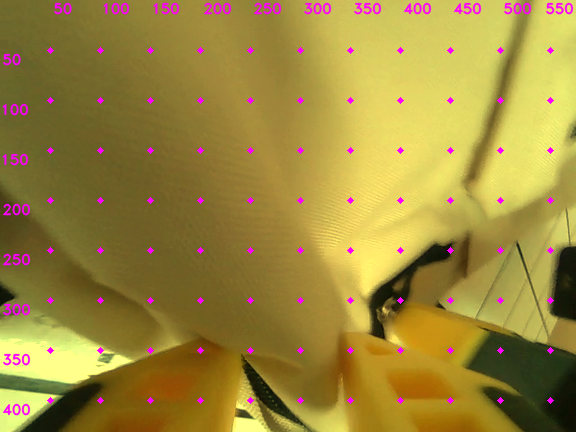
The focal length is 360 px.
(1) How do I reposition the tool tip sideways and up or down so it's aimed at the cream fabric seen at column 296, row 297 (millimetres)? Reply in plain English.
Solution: Just 1 millimeter right and 19 millimeters up.
